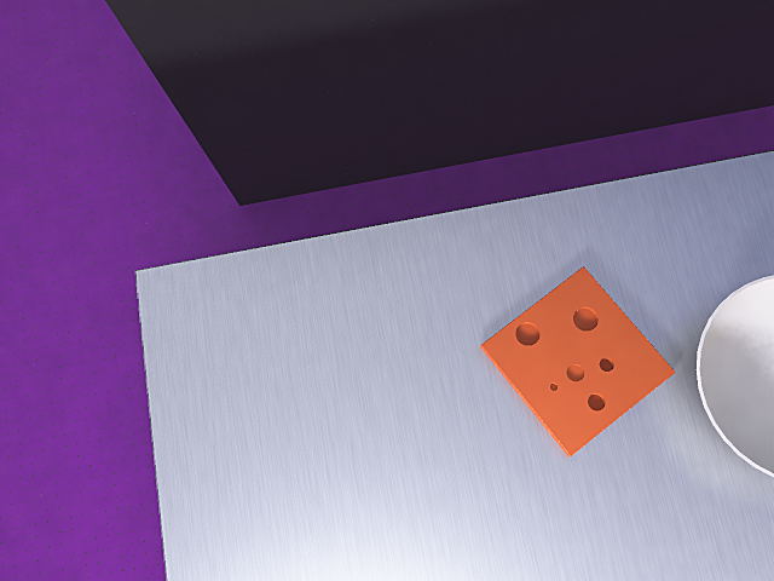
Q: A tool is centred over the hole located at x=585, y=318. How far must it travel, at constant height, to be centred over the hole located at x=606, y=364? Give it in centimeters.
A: 4.7 cm
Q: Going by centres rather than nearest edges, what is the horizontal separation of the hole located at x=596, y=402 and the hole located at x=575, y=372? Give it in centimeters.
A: 3.3 cm
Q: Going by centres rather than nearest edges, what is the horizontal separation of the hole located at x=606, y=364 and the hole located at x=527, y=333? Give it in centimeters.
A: 7.8 cm
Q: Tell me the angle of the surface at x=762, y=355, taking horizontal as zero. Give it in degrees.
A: 0°
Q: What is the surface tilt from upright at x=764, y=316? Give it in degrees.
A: 53°
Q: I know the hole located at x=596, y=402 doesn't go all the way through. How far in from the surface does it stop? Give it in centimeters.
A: 0.8 cm
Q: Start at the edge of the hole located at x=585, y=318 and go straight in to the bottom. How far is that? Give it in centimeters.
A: 0.7 cm
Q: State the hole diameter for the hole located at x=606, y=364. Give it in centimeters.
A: 1.4 cm
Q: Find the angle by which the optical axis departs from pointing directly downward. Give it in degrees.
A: 15°
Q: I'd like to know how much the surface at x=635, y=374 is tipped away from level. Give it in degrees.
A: 0°
